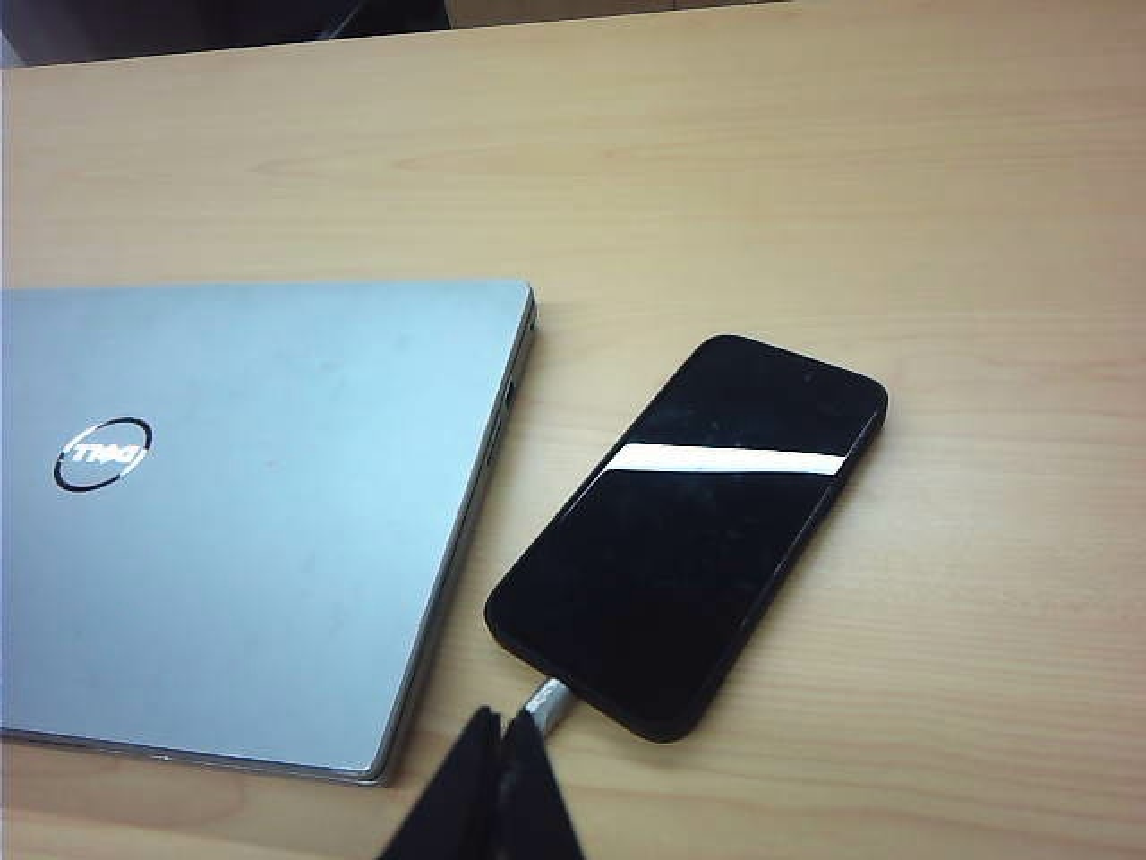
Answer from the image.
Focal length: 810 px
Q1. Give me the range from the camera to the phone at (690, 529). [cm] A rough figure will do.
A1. 28 cm.

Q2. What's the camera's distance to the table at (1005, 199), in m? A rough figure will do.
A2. 0.41 m.

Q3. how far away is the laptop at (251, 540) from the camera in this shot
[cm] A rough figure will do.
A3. 30 cm.

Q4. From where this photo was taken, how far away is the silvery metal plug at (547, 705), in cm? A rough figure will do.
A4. 25 cm.

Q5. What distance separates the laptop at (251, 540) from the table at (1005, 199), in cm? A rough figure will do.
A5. 38 cm.

